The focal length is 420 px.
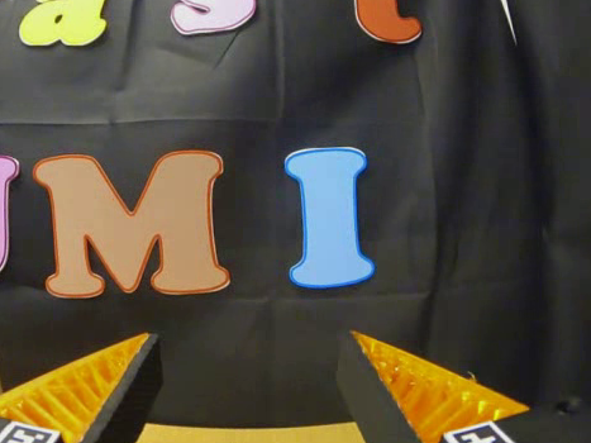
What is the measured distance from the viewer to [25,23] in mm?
780

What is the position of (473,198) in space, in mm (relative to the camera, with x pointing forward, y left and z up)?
(854, -393, 52)

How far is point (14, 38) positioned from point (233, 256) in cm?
82.4

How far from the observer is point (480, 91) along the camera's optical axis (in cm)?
88.5

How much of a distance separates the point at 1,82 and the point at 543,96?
132.0 cm

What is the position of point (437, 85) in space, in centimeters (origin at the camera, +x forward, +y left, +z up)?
(87.3, -33.4, 34.5)

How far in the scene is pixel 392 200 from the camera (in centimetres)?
83.8

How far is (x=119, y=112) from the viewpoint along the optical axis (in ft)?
2.541

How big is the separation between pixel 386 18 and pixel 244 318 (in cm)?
84.3

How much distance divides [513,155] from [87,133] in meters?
0.943

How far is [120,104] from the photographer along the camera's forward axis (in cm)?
77.8

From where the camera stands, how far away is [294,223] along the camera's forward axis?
80.6 centimetres

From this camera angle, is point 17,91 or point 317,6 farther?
point 317,6

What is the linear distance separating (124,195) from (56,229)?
0.165 m

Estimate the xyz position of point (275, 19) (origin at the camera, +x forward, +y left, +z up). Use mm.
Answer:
(844, 34, 517)

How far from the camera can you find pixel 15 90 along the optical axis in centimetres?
74.8

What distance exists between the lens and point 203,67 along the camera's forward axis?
809mm

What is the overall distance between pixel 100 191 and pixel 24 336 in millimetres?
392

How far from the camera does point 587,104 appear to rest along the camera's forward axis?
762 mm
